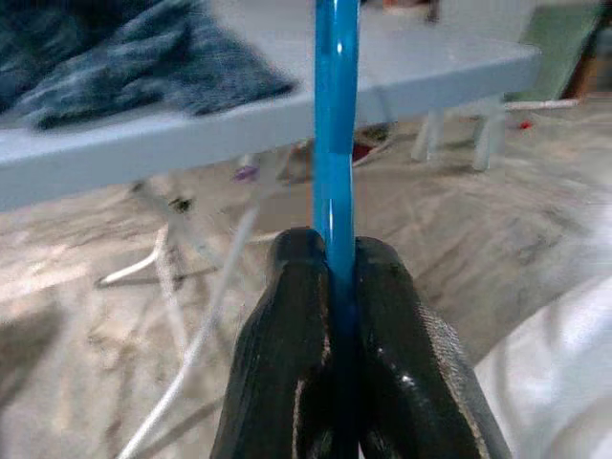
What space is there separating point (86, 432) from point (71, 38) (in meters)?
0.82

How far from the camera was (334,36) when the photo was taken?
3.38 inches

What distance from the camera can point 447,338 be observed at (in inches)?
2.48

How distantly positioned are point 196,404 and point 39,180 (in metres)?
0.72

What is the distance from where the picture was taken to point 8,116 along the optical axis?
32.0 cm

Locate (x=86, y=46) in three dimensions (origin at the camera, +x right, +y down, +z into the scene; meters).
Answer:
(-0.199, -0.163, 0.345)

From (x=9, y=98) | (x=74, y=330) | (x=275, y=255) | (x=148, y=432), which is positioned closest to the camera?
(x=275, y=255)

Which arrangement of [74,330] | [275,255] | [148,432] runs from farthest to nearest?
1. [74,330]
2. [148,432]
3. [275,255]

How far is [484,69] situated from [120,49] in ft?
1.24

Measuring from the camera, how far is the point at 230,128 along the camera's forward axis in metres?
0.34

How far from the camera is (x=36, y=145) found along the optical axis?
0.29 m

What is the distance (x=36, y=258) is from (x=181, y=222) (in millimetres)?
879

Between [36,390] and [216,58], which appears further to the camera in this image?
[36,390]

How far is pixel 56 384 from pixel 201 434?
38.0cm

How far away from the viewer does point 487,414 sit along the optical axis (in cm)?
5.5

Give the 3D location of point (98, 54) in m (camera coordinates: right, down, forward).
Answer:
(-0.173, -0.143, 0.317)

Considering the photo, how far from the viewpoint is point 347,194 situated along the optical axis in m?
0.09

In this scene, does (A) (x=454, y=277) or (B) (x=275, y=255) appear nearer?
(B) (x=275, y=255)

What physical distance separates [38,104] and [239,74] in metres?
0.16

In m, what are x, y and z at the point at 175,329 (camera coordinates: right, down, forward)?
(-0.356, 0.268, 1.030)

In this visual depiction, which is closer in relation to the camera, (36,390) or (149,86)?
(149,86)

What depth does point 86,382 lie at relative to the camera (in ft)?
3.00

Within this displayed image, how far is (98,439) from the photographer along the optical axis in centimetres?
81.9
